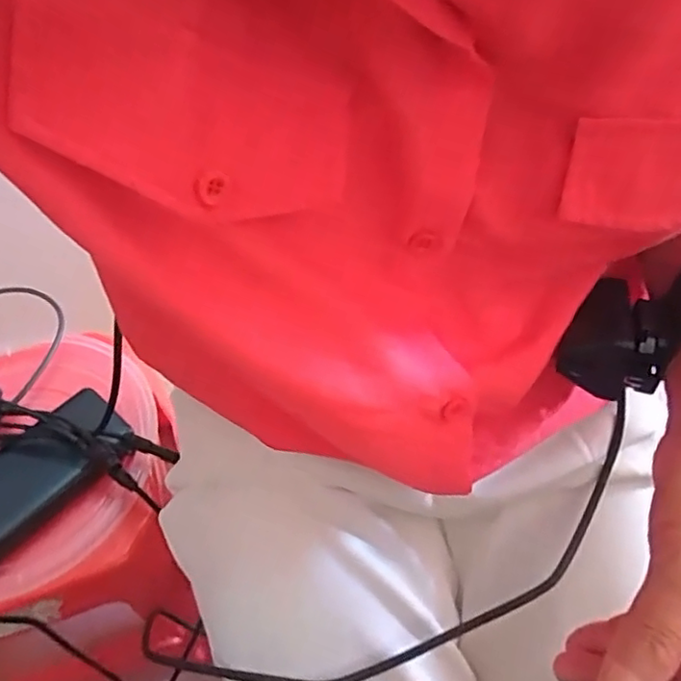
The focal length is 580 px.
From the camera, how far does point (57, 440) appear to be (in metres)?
0.48

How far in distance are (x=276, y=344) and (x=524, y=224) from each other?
0.358ft

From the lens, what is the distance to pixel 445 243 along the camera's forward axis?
0.803 ft

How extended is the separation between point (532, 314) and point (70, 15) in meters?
0.23

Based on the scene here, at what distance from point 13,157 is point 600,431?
0.34 meters

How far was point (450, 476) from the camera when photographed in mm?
281

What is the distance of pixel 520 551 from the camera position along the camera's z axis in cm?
36.1

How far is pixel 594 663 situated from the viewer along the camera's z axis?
0.24 meters

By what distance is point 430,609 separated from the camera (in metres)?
0.35

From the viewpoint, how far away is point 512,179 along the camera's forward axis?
224 mm

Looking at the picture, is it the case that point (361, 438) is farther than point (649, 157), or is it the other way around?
point (361, 438)

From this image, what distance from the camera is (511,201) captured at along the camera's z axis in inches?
9.00

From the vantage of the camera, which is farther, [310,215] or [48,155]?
[310,215]

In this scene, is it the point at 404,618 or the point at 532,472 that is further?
the point at 532,472

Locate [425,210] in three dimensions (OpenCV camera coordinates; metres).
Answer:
(0.034, -0.052, 0.231)

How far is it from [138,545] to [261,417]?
0.864 ft

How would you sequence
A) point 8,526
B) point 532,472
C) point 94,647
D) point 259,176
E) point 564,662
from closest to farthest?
point 259,176 < point 564,662 < point 532,472 < point 8,526 < point 94,647

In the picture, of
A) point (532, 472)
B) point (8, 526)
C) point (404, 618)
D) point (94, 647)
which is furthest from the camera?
point (94, 647)

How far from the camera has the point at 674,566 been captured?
0.20 m

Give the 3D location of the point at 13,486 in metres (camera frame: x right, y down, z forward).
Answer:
(-0.259, 0.115, 0.456)

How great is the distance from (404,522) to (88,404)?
0.31m

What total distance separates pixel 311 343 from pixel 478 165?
0.09 m

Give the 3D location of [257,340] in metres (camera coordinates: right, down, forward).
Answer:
(-0.032, 0.000, 0.225)
